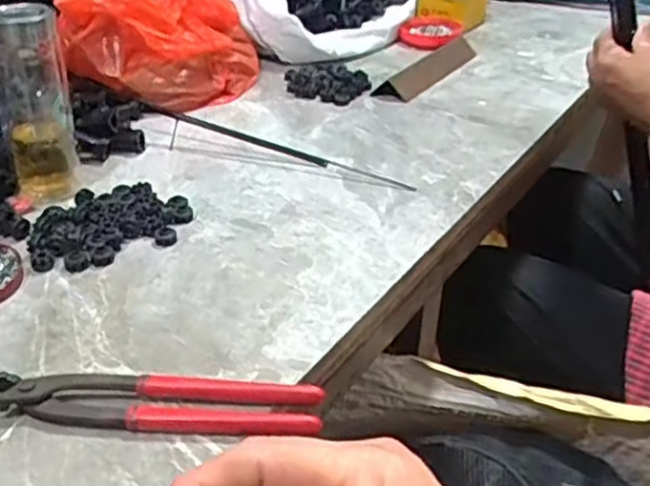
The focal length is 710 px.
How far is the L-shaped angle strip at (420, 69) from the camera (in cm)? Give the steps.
Edges: (373, 96), (465, 39)
True size ≈ 14.4 cm
Size in pixels = sqrt((465 - 373)^2 + (96 - 39)^2) = 108 px
Depth = focal length * true size / size in pixels = 710 * 14.4 / 108 = 94.7 cm
